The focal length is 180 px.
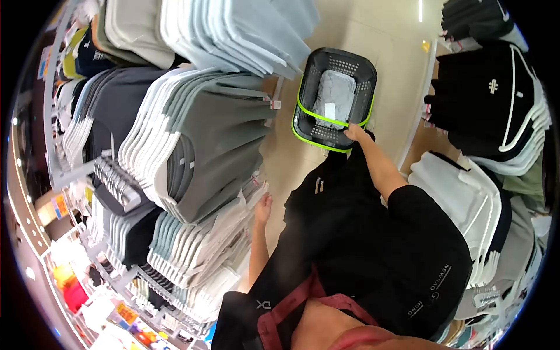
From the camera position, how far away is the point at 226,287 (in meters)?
0.881

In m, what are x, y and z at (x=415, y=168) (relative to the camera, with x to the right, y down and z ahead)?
(0.724, -0.018, 0.793)

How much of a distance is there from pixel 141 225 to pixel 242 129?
552 millimetres

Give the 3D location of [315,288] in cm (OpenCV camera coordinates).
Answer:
(4.7, 17.2, 22.2)

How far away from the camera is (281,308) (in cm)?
18.4

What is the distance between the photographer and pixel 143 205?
0.484 m

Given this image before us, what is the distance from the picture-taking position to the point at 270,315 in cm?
17.2

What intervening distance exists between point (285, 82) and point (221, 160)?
103.0 centimetres

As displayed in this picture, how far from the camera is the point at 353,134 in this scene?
2.101 ft

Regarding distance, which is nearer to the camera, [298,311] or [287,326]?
[287,326]

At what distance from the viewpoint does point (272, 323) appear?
162mm

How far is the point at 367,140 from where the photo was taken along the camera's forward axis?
55.3cm

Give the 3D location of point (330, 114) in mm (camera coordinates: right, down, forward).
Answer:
(329, -408, 1190)

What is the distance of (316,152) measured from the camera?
1.441m

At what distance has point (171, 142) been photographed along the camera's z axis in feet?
1.076

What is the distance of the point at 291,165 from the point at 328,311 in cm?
140.4

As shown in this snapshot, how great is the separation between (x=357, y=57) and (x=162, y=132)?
3.059 feet

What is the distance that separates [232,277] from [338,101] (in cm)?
139.5

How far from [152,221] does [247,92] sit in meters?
0.595
